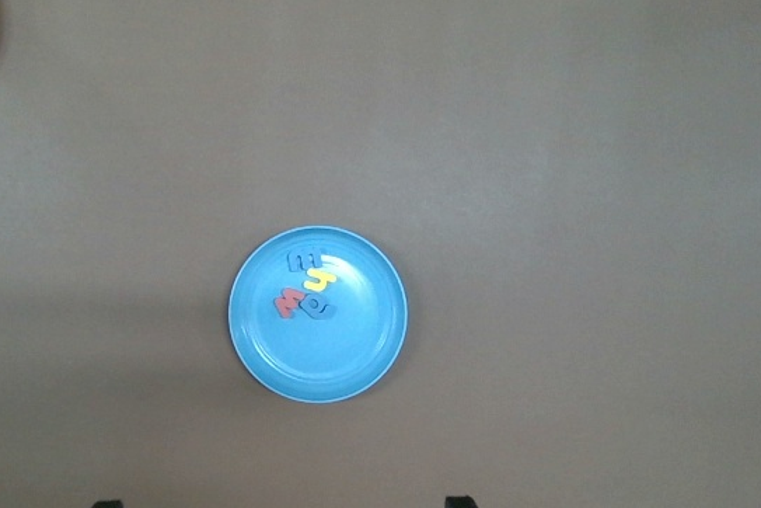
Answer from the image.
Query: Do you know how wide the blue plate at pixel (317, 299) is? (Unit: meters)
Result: 0.197 m
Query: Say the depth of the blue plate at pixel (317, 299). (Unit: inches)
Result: 24.2 in
